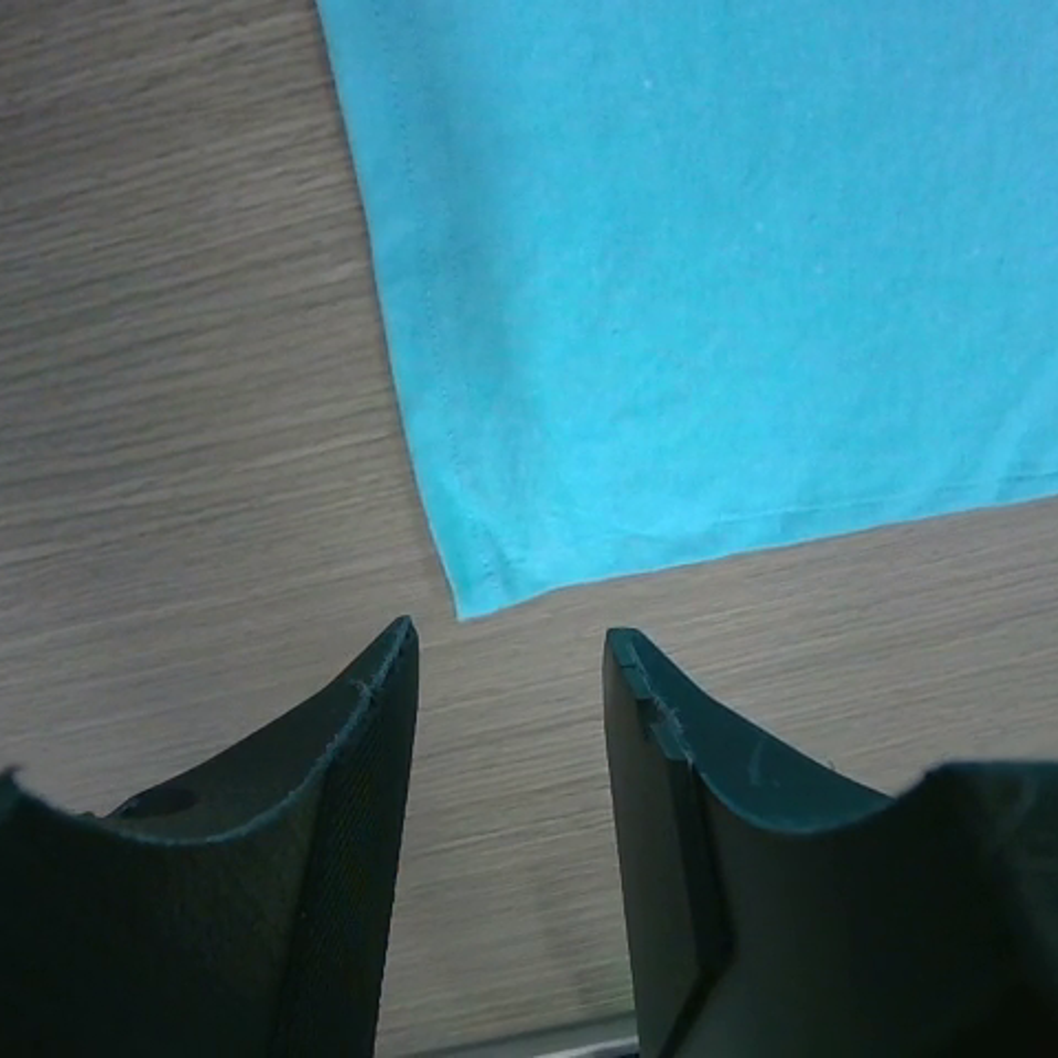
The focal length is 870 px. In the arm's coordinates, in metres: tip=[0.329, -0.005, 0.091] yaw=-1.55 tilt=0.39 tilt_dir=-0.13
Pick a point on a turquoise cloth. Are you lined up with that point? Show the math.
Turquoise cloth: at (746, 274)
Where the gripper would land: (499, 461)
Error right in the image ≈ 0.057 m
Error up in the image ≈ 0.046 m
Image right, in the arm's axes = (cos(yaw), sin(yaw)) = (cos(-1.55), sin(-1.55)) = (0.021, -1.000)
Image up, in the arm's axes = (-sin(yaw), cos(yaw)) = (1.000, 0.021)
Move = error right * image right + error up * image up = 0.057 * (0.021, -1.000) + 0.046 * (1.000, 0.021) = (0.047, -0.056) m
Target = tip + move = (0.329, -0.005) + (0.047, -0.056) = (0.376, -0.061) m
Length of the move = sqrt(0.047^2 + (-0.056)^2) = 0.073 m
Lined up (within 0.02 m)? 0.073 >= 0.02, so no
